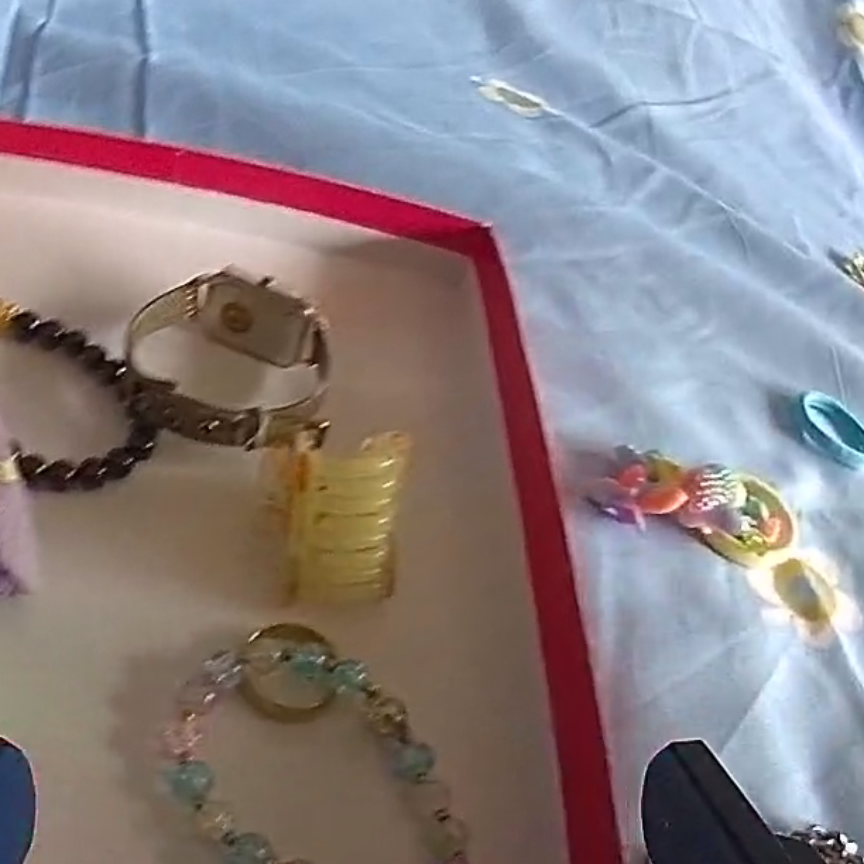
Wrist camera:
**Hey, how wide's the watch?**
0.06 m

